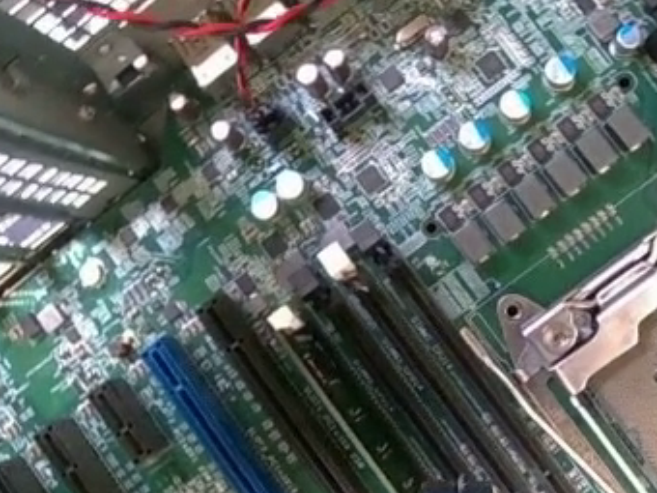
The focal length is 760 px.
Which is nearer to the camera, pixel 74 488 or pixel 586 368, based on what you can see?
pixel 586 368

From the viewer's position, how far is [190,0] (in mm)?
203

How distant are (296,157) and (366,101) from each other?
27 millimetres

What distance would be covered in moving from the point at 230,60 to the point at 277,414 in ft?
0.318

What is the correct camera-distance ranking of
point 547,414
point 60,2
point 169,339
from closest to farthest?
point 60,2, point 547,414, point 169,339

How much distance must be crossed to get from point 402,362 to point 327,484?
39 mm

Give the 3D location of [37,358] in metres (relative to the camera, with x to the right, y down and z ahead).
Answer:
(-0.087, 0.034, 0.236)

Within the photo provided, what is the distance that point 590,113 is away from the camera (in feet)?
0.675

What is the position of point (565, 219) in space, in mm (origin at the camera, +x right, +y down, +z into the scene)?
(65, -7, 205)

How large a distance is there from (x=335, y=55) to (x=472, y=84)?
0.039 meters

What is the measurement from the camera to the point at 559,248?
20.4cm

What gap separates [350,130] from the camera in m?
0.219

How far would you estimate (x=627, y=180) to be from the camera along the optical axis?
20.2cm

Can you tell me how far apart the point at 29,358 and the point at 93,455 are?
0.117ft

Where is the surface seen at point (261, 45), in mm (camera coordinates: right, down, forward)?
(-18, -55, 213)

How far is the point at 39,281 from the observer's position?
0.237m

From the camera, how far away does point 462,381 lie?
0.674ft

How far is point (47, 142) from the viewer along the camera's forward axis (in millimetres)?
185

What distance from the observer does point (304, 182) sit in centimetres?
21.5

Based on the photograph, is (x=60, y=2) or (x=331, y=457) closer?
(x=60, y=2)

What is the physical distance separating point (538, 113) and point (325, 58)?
0.197ft

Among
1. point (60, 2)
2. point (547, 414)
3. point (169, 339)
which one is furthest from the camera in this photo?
point (169, 339)
